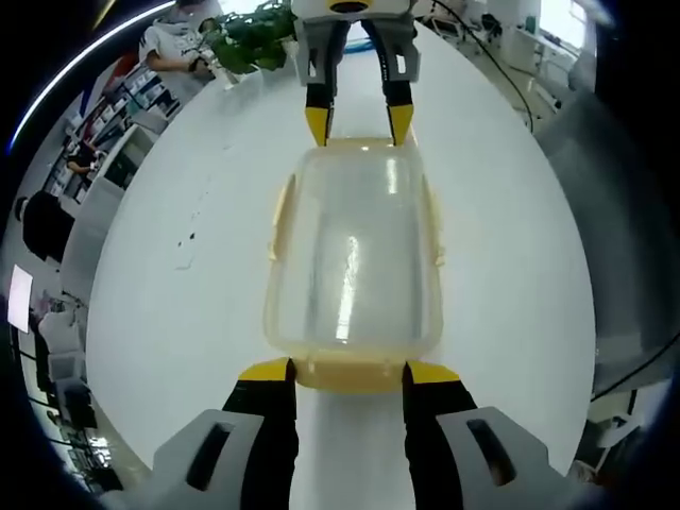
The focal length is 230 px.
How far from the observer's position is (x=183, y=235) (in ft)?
1.01

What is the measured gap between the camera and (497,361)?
0.17 m

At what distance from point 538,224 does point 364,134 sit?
0.922 feet

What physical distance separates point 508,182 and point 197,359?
1.566 feet

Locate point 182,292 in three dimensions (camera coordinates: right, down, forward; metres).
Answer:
(-0.243, 0.056, 0.265)

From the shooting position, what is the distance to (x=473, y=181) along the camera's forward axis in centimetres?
24.7

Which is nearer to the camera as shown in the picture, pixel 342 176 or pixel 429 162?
pixel 342 176

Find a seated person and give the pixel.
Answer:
(175, 37)

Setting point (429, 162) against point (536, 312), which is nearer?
point (536, 312)

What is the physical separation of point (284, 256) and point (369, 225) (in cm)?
8.0

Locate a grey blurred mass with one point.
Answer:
(627, 213)

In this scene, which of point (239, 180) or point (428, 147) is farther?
point (239, 180)

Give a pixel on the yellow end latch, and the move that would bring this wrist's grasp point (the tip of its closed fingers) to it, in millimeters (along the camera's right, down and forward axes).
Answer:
[349, 376], offset (4, 16, -14)

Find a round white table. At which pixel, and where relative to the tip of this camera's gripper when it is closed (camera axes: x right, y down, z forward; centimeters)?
[181,319], offset (-23.4, 4.2, 12.4)

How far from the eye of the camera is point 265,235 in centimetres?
27.0

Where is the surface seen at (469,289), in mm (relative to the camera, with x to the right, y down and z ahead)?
(123, 35, 202)

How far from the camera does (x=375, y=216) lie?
0.20 m

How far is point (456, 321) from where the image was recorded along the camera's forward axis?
19.3 centimetres

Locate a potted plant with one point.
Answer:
(250,37)

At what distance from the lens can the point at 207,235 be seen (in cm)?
29.3

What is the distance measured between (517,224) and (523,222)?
11 millimetres

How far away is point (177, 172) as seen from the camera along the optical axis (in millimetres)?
402

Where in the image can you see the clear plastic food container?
(351, 255)
